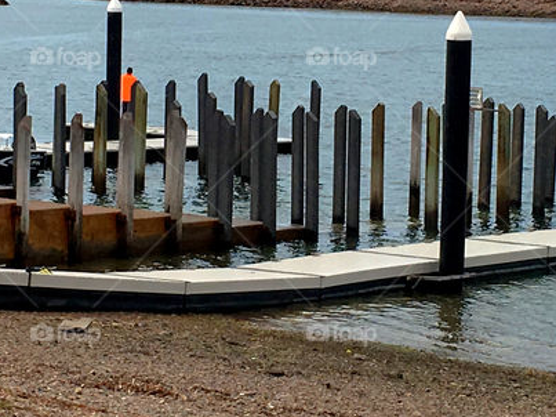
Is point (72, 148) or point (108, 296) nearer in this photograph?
point (108, 296)

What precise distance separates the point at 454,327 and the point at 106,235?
4861 millimetres

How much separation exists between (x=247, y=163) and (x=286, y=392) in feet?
51.2

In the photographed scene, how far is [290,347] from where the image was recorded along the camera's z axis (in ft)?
37.0

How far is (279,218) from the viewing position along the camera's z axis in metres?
23.6

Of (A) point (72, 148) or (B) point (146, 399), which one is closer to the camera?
(B) point (146, 399)

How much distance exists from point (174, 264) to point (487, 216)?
25.9 feet

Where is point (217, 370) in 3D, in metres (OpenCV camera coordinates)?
(-0.41, 1.10, 9.89)

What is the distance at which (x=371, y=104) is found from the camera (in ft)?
179

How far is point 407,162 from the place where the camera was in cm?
3420

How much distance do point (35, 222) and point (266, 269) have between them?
327 cm

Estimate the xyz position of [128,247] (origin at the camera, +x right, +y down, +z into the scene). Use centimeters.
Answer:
(-176, 46, 1717)

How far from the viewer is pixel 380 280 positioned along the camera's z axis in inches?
587

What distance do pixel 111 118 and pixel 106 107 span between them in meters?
5.67

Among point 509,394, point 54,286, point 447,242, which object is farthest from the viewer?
point 447,242

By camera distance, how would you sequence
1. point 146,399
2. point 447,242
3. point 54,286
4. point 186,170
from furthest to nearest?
1. point 186,170
2. point 447,242
3. point 54,286
4. point 146,399

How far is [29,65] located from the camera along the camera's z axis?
3008 inches

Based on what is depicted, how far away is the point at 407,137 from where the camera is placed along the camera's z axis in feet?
130

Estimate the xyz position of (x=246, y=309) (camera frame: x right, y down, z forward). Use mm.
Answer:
(-290, 928, 13326)

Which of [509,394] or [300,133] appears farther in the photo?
[300,133]

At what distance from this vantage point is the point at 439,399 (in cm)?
961

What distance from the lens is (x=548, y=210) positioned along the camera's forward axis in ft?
80.9

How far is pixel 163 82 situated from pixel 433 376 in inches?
2183
